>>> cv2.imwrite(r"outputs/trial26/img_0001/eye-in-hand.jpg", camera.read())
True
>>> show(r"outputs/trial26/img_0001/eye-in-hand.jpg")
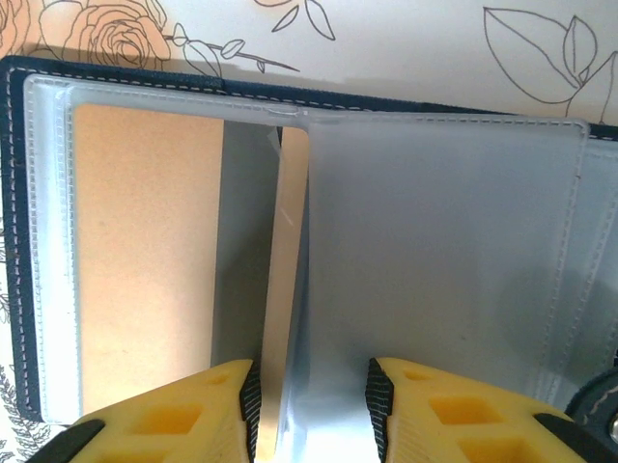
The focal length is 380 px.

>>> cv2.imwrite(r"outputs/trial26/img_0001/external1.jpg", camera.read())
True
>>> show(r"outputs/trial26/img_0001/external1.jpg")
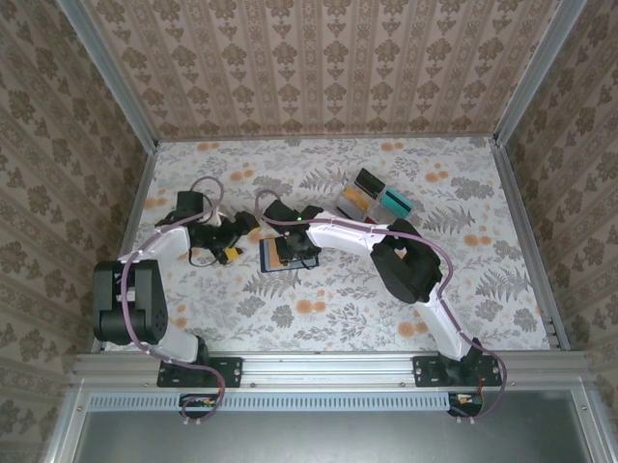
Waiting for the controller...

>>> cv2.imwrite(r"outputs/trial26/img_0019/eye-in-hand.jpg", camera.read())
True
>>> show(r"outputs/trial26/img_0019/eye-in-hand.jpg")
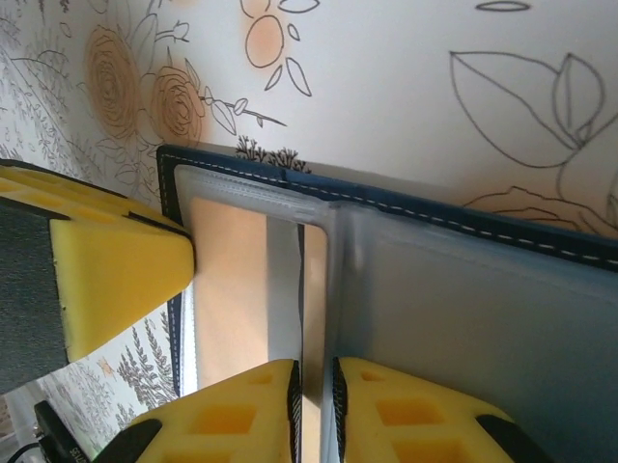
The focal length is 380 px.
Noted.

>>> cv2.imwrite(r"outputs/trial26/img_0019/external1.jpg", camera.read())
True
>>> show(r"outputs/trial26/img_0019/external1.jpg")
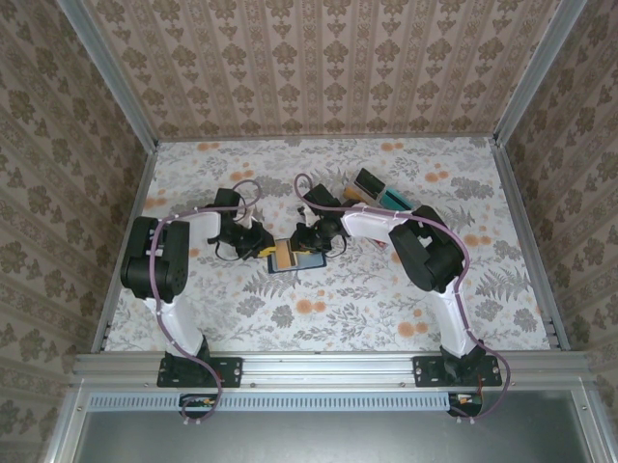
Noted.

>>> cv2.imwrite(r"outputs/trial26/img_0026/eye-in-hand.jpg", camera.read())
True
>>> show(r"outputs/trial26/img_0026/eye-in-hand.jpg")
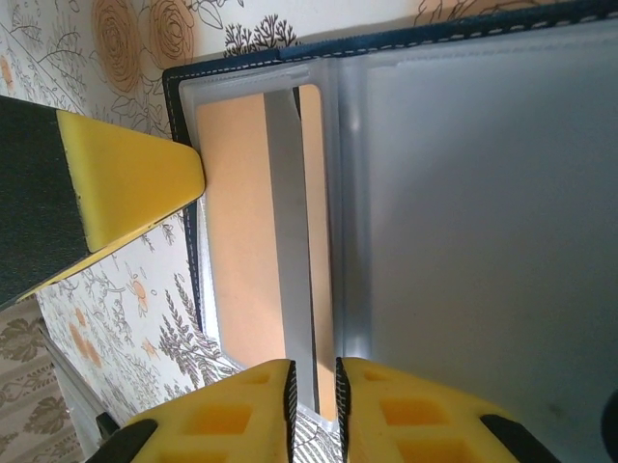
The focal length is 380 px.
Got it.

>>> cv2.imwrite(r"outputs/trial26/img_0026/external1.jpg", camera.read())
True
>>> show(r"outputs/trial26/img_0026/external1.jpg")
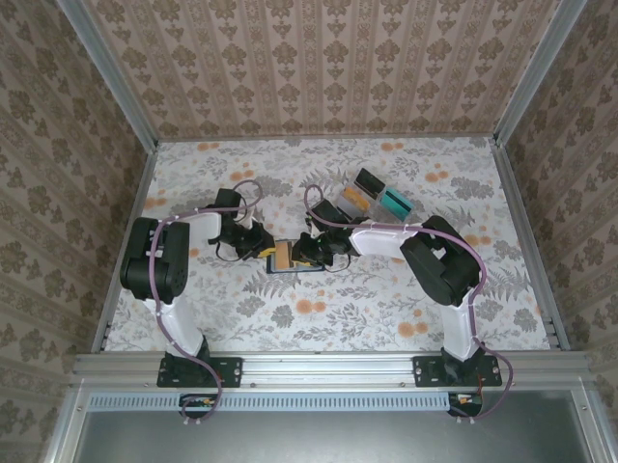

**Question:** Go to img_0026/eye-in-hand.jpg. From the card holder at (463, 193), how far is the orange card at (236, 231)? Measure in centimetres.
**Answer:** 6.4

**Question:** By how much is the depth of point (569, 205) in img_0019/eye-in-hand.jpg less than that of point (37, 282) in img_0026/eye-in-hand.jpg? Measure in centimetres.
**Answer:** 2.9

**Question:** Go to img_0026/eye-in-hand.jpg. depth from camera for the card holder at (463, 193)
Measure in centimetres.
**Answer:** 7.3

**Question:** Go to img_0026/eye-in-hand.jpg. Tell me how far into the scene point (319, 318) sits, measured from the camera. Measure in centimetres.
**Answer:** 9.3

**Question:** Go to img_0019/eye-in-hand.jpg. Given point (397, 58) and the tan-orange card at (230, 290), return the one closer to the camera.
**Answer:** point (397, 58)

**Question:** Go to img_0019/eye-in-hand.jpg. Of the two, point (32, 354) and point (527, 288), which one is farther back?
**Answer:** point (32, 354)

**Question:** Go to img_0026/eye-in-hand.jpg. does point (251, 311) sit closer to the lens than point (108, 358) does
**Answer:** yep

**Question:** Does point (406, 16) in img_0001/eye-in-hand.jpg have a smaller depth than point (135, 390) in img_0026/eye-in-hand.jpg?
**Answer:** yep

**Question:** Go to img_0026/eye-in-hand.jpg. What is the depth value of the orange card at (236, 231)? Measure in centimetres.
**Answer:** 11.1

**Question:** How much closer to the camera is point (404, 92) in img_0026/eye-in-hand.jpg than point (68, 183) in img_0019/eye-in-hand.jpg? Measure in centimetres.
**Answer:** 4.7

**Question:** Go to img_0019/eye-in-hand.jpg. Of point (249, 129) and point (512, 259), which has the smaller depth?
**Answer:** point (512, 259)

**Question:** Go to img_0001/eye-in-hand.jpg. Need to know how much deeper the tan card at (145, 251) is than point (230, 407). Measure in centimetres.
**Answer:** 2.2

